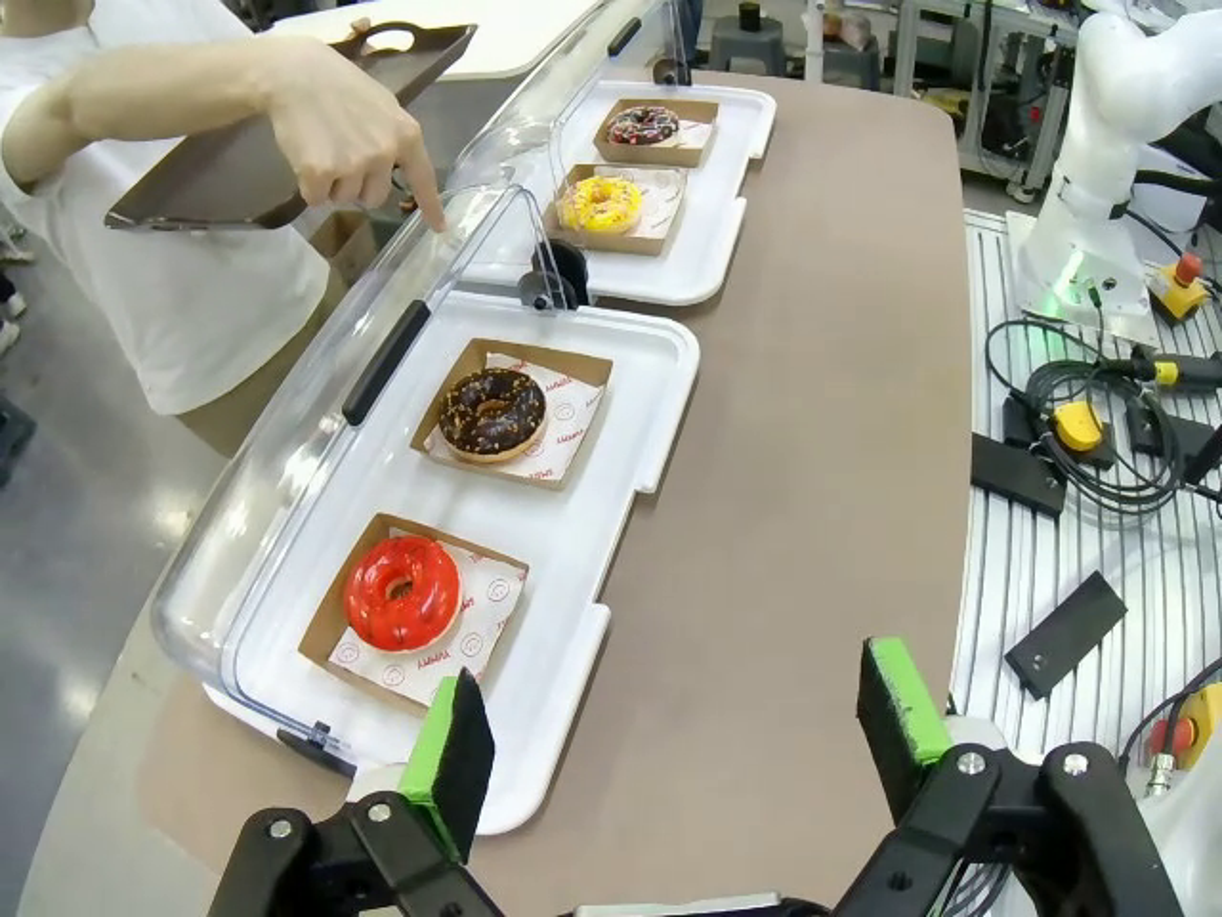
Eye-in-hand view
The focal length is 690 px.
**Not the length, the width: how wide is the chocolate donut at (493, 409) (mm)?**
92 millimeters

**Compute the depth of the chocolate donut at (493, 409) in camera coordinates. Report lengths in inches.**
23.0 inches

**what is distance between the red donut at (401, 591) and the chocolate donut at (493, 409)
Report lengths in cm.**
17.5 centimeters

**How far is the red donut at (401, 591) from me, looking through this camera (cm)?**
50.2 centimeters

